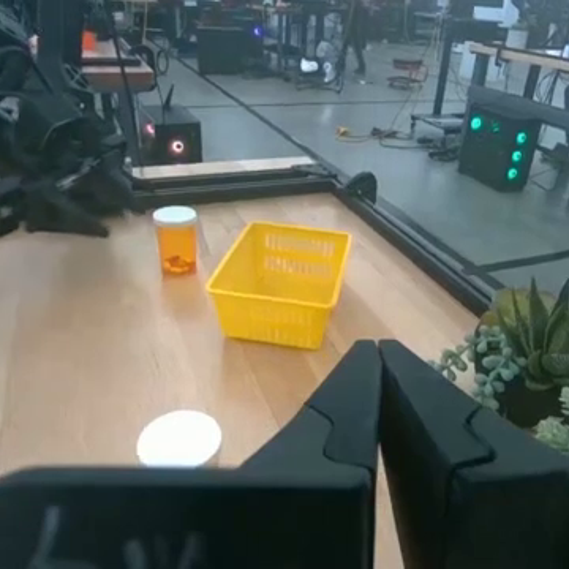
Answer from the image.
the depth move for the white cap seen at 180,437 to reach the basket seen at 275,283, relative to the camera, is farther
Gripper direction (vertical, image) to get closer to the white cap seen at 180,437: down.
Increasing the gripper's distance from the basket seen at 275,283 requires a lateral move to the right.
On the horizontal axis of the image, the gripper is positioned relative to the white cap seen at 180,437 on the right.
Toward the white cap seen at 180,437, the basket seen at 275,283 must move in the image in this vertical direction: down.
